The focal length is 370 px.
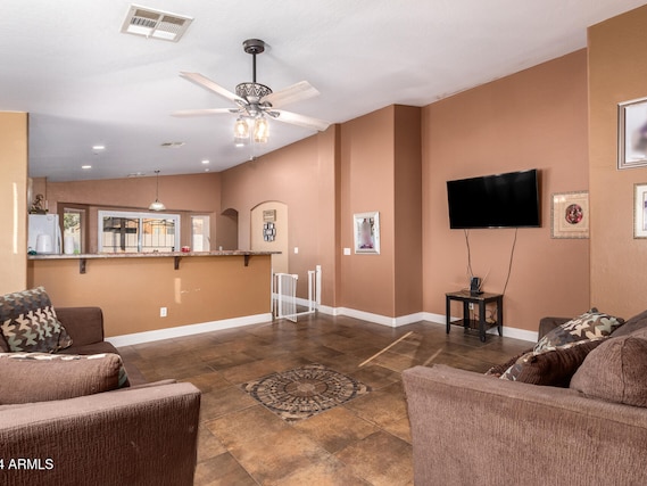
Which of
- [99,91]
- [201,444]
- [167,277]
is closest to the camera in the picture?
[201,444]

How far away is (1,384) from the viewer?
3.95ft

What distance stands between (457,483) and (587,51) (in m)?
4.11

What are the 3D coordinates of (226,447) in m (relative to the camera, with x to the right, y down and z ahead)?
(-0.58, 1.23, 2.26)

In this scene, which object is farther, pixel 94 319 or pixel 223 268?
pixel 223 268

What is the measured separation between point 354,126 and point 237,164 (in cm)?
439

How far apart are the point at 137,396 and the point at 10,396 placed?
399mm

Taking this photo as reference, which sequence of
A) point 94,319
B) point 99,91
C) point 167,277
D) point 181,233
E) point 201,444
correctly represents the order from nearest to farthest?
point 201,444 → point 94,319 → point 99,91 → point 167,277 → point 181,233

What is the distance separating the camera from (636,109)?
117 inches

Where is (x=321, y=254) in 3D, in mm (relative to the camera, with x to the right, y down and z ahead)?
(-33, 202, 6591)

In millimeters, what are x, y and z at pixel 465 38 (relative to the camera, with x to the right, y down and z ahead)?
(1343, -1929, 3464)

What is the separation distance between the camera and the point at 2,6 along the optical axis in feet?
8.56

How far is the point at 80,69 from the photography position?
3579 mm

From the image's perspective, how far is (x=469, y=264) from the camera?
498 centimetres

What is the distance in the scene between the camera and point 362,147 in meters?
5.84

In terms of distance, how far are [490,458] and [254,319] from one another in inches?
184

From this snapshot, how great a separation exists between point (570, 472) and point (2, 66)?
4.83 m

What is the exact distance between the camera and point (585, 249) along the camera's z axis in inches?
152

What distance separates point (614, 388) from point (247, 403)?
2474 millimetres

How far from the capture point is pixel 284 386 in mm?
3182

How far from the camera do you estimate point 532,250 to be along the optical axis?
432 centimetres

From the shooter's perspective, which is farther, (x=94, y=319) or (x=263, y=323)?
(x=263, y=323)
